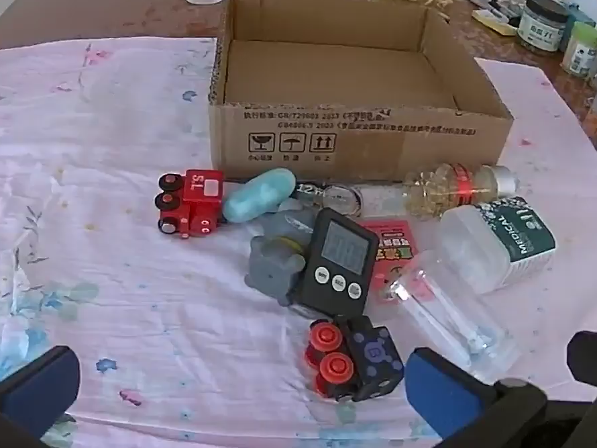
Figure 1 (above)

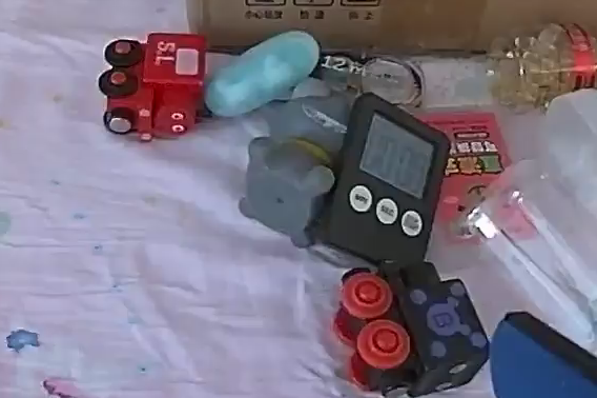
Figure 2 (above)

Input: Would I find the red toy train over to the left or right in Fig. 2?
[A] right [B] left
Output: [B] left
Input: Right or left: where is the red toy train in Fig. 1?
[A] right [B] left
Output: [B] left
